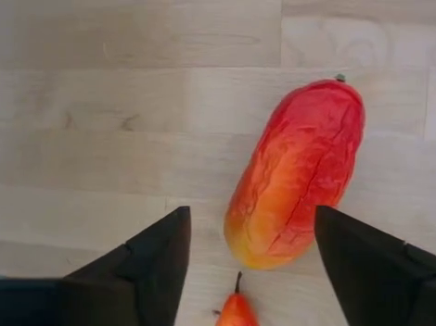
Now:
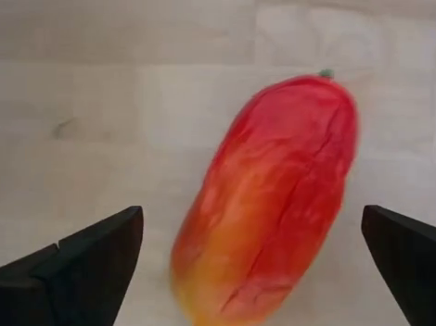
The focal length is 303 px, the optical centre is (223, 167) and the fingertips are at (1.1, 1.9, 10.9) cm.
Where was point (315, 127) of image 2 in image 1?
[333, 119]
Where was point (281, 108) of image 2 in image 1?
[308, 106]
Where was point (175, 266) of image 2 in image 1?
[231, 222]
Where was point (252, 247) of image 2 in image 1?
[289, 205]
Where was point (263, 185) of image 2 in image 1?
[297, 161]
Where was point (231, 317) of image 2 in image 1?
[275, 253]
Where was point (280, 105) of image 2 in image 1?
[307, 103]
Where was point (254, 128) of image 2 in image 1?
[288, 121]
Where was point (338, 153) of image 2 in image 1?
[349, 137]
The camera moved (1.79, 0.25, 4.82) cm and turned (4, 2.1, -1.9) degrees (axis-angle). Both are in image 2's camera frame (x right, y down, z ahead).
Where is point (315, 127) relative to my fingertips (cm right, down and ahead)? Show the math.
Same point in image 1: (333, 119)
Lens distortion: small
Corrected for the turn = (333, 119) rotated by (-4, -2.1, 1.9) degrees = (321, 144)
Shift in y = 144 - 127 = 17 px
Pixels from centre = 144 - 167 = -23 px
Depth = (focal length * move down - pixels from centre * move ahead) / shift = (303 * 0.25 - (-23) * 4.82) / 17 = (75.75 - (-110.86)) / 17 = 186.61 / 17 = 11.0 cm
Right of the camera = (x - centre x) * depth / focal length = (315 - 223) * 11.0 / 303 = 3.3 cm
Down from the camera = (y - centre y) * depth / focal length = (127 - 167) * 11.0 / 303 = -1.5 cm
From the fingertips = (right, down, depth) - fingertips = (3.3, -1.5, 11.0) - (1.1, 1.9, 10.9) = (2.2, -3.4, 0.1) cm
Between the fingers? no
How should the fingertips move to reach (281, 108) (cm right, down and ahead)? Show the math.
Same point in image 1: (308, 106)
Lens distortion: small
Corrected for the turn = (308, 106) rotated by (-4, -2.1, 1.9) degrees = (297, 131)
Shift in y = 131 - 108 = 23 px
Pixels from centre = 131 - 167 = -36 px
Depth = (focal length * move down - pixels from centre * move ahead) / shift = (303 * 0.25 - (-36) * 4.82) / 23 = (75.75 - (-173.52)) / 23 = 249.27 / 23 = 10.8 cm
Right of the camera = (x - centre x) * depth / focal length = (281 - 223) * 10.8 / 303 = 2.1 cm
Down from the camera = (y - centre y) * depth / focal length = (108 - 167) * 10.8 / 303 = -2.1 cm
From the fingertips = (right, down, depth) - fingertips = (2.1, -2.1, 10.8) - (1.1, 1.9, 10.9) = (1.0, -4.0, -0.1) cm
Between the fingers? no
